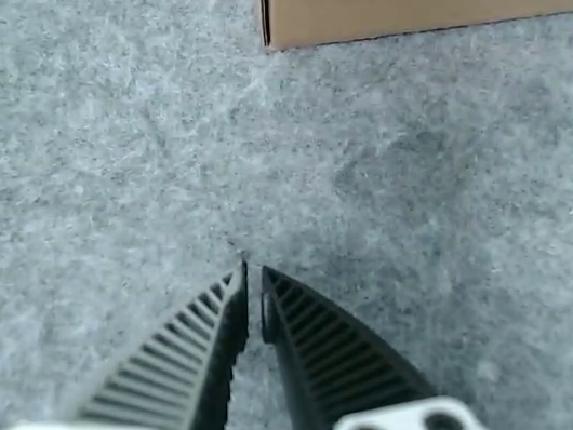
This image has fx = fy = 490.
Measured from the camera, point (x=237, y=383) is 14.1 centimetres away.
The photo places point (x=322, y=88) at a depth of 15.9 centimetres.
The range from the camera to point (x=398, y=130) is 15.4 centimetres.
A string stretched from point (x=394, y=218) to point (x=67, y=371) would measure 10.6 centimetres.
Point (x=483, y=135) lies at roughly 15.2 centimetres from the camera.
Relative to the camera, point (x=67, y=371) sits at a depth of 14.7 centimetres.
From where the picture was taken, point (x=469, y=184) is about 15.0 centimetres away.
